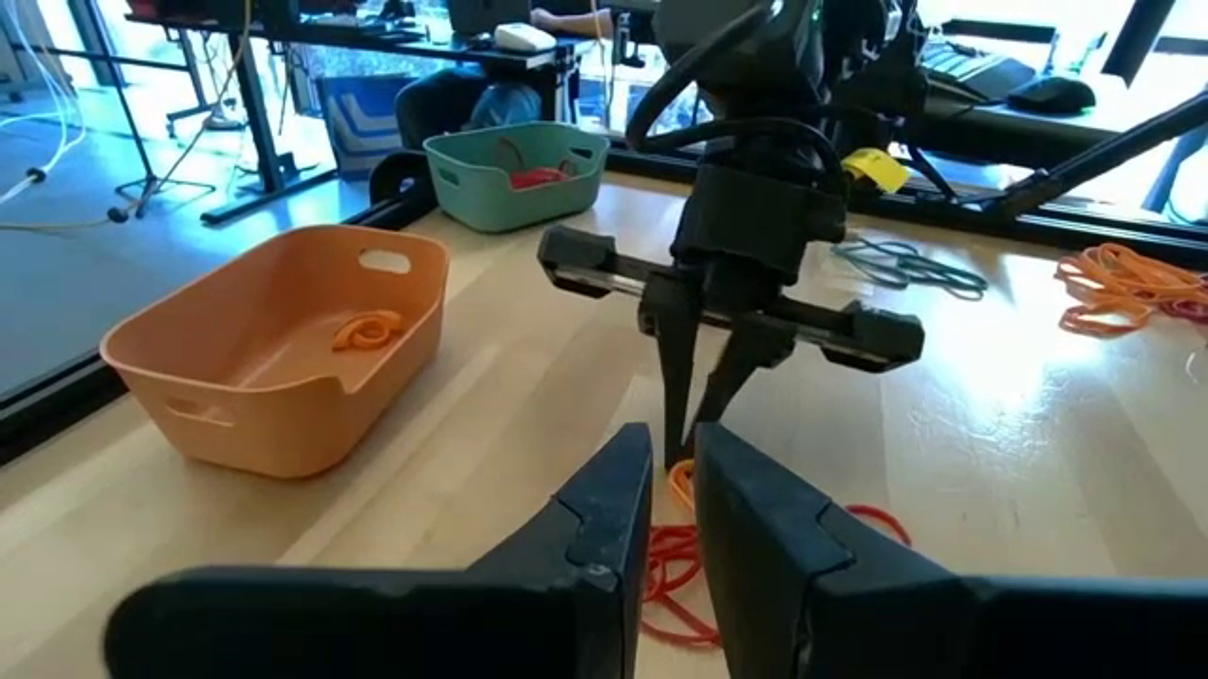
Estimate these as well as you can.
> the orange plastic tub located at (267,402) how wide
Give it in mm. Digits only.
151
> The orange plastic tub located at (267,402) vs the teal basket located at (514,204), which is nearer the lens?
orange plastic tub
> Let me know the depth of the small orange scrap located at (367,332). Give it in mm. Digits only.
357
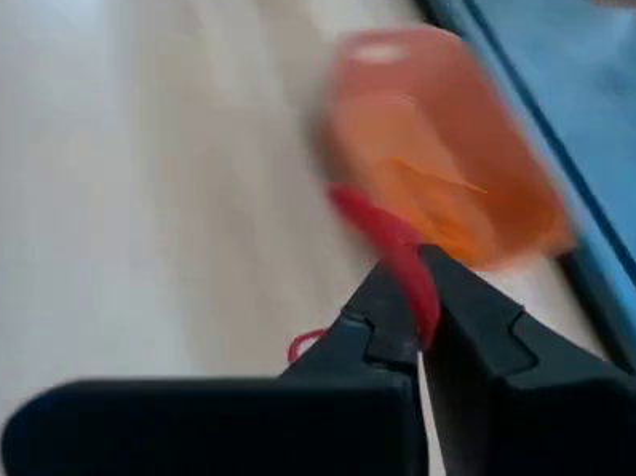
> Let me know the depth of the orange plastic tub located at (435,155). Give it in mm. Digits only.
353
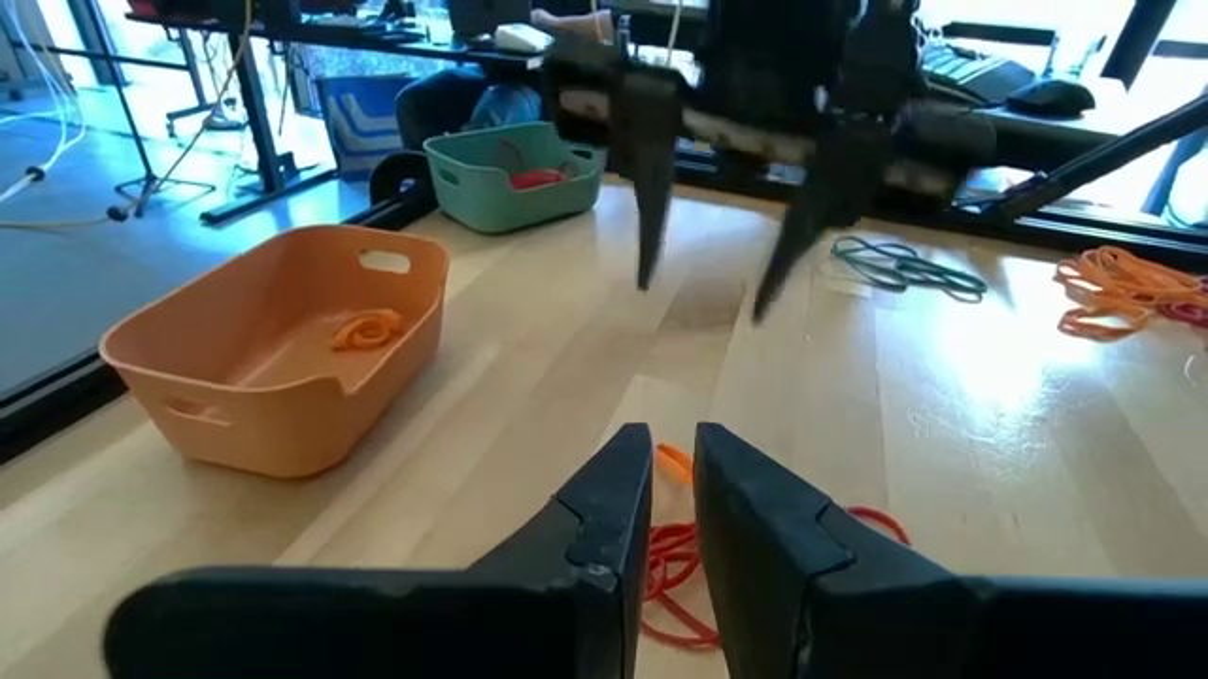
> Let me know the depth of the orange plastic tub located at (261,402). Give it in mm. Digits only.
233
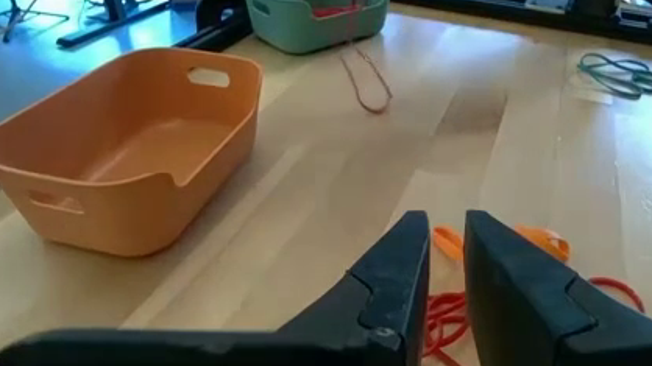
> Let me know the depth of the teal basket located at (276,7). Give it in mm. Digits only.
485
